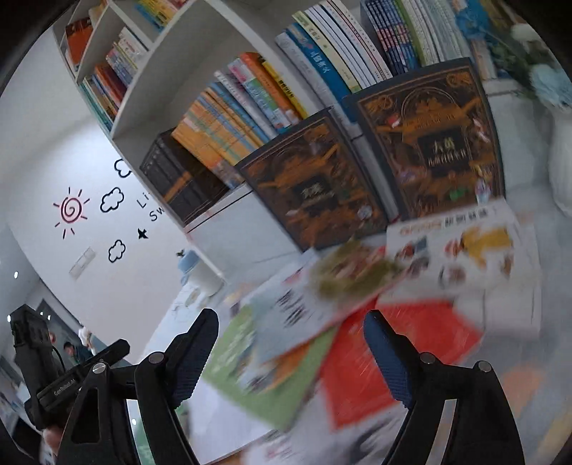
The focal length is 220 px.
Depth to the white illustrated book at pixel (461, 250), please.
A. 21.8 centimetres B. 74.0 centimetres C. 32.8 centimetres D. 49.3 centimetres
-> A
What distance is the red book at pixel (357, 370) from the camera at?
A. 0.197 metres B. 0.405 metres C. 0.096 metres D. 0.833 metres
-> A
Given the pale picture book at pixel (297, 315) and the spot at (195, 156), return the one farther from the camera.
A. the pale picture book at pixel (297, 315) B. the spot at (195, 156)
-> B
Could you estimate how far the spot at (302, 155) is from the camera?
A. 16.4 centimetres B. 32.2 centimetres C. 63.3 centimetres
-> B
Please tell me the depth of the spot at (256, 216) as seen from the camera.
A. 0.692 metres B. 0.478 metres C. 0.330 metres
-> B
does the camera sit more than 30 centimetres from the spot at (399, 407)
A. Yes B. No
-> B
